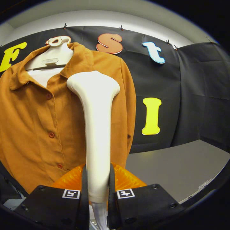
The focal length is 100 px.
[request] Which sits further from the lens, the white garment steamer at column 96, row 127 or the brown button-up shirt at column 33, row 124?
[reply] the brown button-up shirt
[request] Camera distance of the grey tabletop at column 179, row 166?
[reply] 10.5 in
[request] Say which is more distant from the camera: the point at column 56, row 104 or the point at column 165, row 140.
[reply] the point at column 165, row 140
